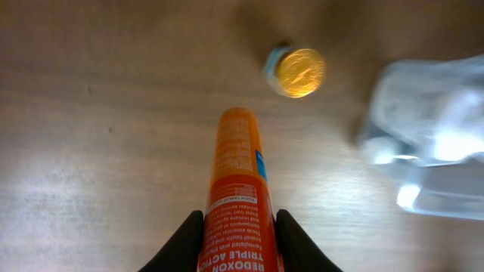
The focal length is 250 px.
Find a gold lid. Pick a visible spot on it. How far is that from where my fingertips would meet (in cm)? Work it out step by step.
Where the fingertips would meet: pixel (240, 223), depth ≈ 9.5 cm
Gold lid: pixel (301, 66), depth ≈ 20.3 cm
Ahead = object depth − fingertip depth = 20.3 − 9.5 = 10.8 cm
Right of the fingertips ≈ 4.9 cm
Down from the fingertips ≈ -9.1 cm
Straight-line distance = √(ahead² + right² + down²) = √(10.8² + 4.9² + (-9.1)²) = 14.9 cm
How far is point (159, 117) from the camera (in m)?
0.256
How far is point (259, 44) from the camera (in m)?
0.243
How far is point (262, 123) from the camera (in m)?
0.273
